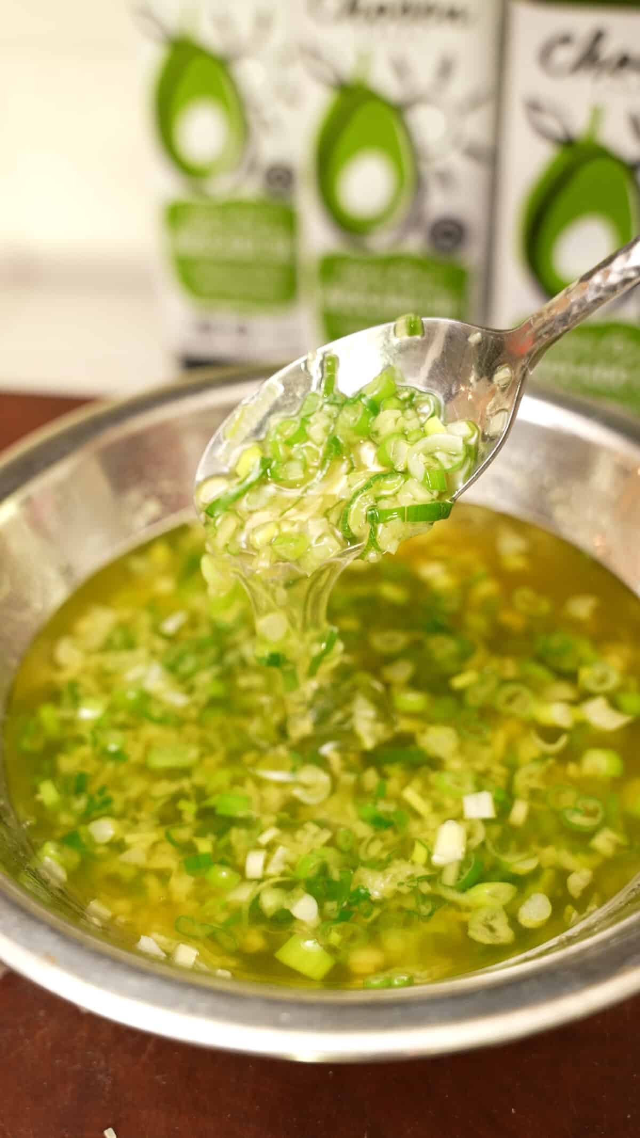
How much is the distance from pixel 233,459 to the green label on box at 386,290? Around 20.4 centimeters.
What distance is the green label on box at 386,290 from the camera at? Depth: 70.2 centimeters.
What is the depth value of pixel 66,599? Close to 56.9 centimeters.
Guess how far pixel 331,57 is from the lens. 64.3 centimeters from the camera.
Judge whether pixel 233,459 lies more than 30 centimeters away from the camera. yes
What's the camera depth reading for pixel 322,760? 52.3 centimeters.
